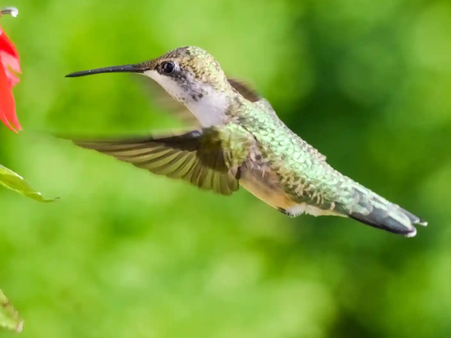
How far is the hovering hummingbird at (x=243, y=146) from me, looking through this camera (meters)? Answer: 0.238m
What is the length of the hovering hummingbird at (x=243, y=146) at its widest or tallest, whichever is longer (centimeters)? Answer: 8.2cm
